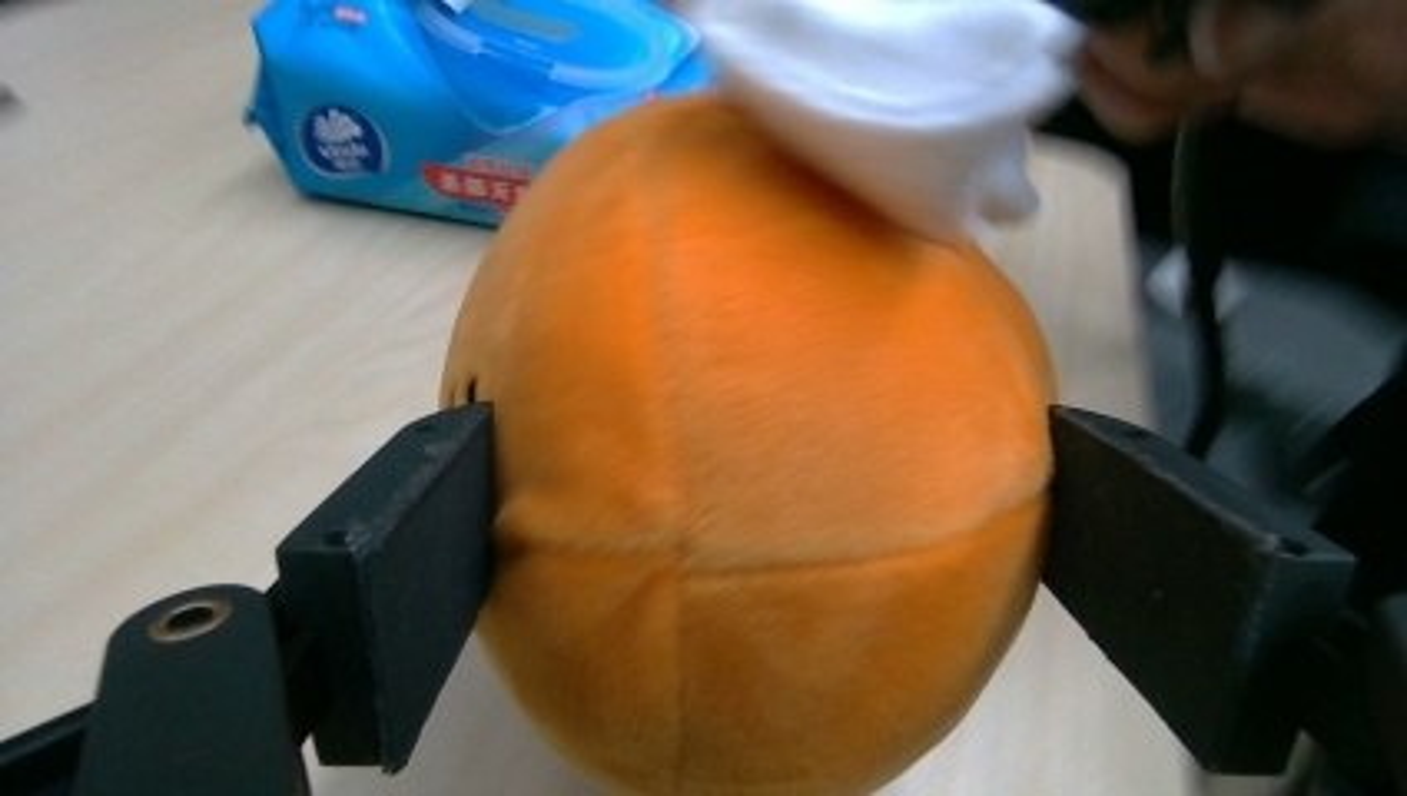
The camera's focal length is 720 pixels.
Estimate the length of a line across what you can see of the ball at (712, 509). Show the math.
Real span ≈ 7.2 cm
Opposite edges: (569, 758), (881, 218)
Apparent span = sqrt((881 - 569)^2 + (758 - 218)^2) = 624 px
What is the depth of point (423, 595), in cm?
7.0
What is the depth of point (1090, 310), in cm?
29.4
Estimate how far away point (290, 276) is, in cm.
25.9
